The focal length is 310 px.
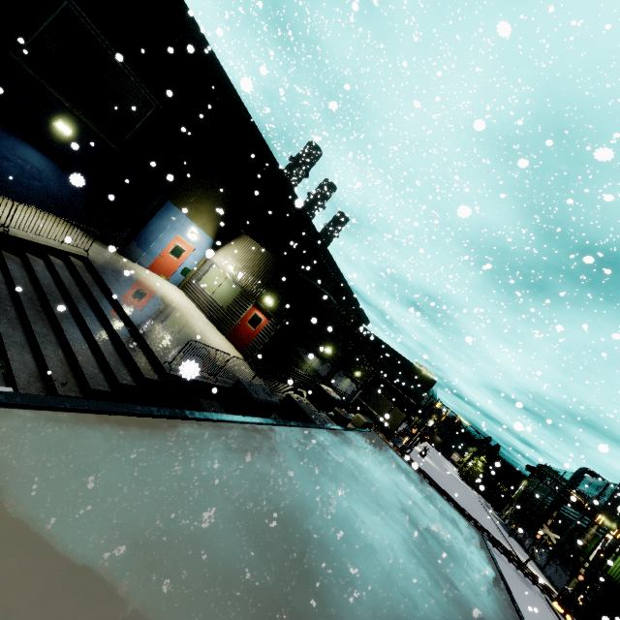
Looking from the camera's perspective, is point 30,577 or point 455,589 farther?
point 455,589

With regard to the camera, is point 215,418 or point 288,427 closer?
point 215,418

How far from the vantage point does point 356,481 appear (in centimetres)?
308

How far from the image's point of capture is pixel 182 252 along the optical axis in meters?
17.6

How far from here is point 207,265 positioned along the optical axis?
18.5 metres

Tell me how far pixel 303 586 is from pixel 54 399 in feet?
4.21

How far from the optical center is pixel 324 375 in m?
21.0

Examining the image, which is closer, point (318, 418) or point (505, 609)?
point (505, 609)

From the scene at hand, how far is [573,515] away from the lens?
144 feet

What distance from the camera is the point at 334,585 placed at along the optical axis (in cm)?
149

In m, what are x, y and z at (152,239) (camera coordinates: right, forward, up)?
(-7.94, 15.64, 3.54)

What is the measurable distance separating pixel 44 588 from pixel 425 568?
9.03 feet

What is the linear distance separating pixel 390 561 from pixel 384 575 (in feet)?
0.91

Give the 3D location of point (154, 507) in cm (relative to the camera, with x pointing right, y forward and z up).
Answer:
(-57, 113, -72)

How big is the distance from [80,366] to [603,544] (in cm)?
4059

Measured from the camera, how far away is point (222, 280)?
17797 millimetres

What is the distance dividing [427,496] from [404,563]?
3.43m

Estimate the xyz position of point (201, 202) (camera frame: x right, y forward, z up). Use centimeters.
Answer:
(-582, 1656, 572)

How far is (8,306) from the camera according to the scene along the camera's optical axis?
781cm

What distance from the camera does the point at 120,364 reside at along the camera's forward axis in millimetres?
7781

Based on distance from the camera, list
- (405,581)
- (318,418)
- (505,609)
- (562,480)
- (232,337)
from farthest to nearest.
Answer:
(562,480) > (232,337) > (318,418) > (505,609) > (405,581)

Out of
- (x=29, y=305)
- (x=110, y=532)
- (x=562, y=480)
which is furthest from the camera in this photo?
(x=562, y=480)

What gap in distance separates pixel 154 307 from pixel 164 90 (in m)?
9.16
